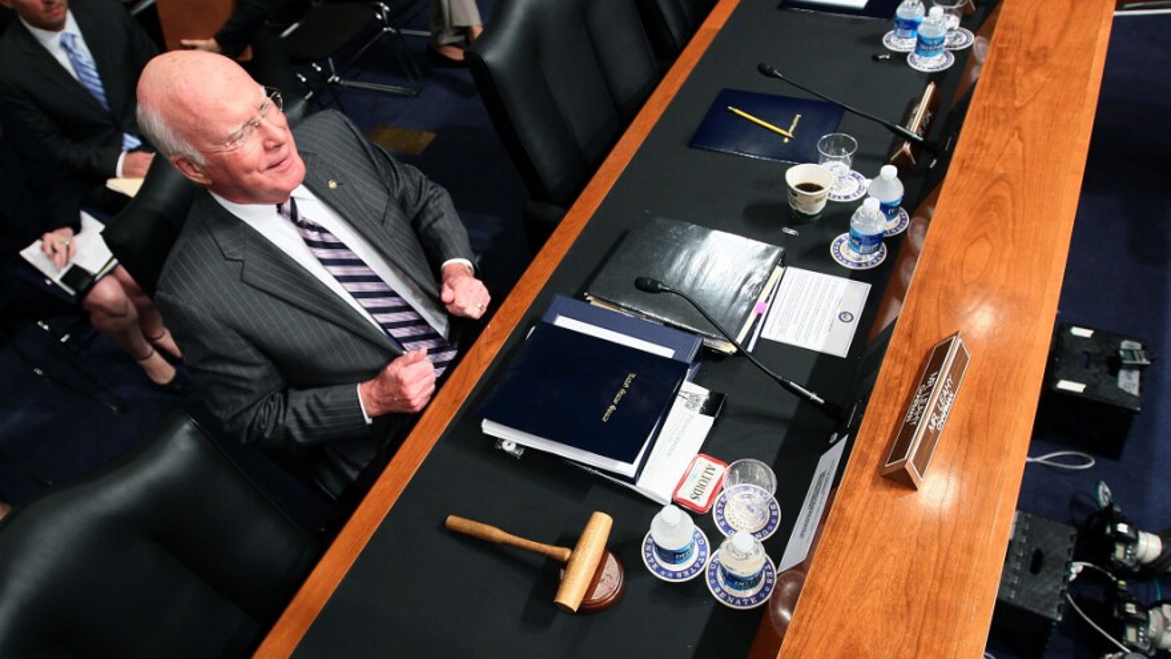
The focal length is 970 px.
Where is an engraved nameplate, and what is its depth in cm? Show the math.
Location: (928, 413)
Edges: (900, 482), (958, 333)
Size in the image = √((958 - 900)² + (482 - 333)²) = 160 px
True size ≈ 19.8 cm
Depth = focal length × true size / size in the image = 970 × 19.8 / 160 = 120.0 cm
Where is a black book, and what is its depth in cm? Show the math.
Location: (584, 400)
Edges: (491, 394), (672, 402)
Size in the image = √((672 - 491)² + (402 - 394)²) = 181 px
True size ≈ 27.4 cm
Depth = focal length × true size / size in the image = 970 × 27.4 / 181 = 146.8 cm
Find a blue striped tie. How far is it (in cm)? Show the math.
Location: (371, 290)
Edges: (281, 204), (447, 364)
Size in the image = √((447 - 281)² + (364 - 204)²) = 231 px
True size ≈ 43.1 cm
Depth = focal length × true size / size in the image = 970 × 43.1 / 231 = 181.0 cm
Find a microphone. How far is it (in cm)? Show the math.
Location: (781, 381)
Edges: (635, 277), (840, 418)
Size in the image = √((840 - 635)² + (418 - 277)²) = 249 px
True size ≈ 36.4 cm
Depth = focal length × true size / size in the image = 970 × 36.4 / 249 = 141.8 cm
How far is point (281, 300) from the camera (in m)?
1.658
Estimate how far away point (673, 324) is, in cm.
155.3
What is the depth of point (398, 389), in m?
1.659
